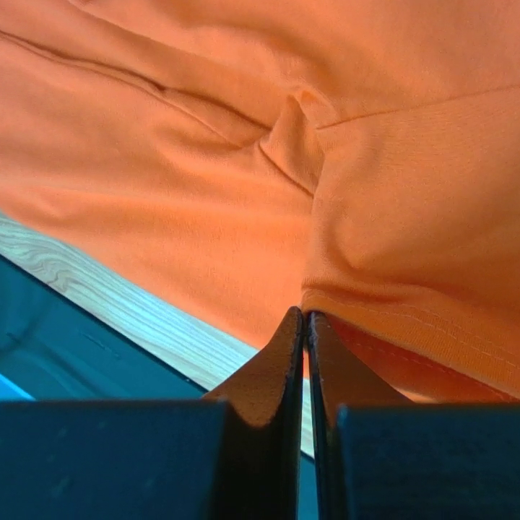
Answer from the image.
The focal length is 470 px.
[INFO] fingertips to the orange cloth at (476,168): 2.7 inches
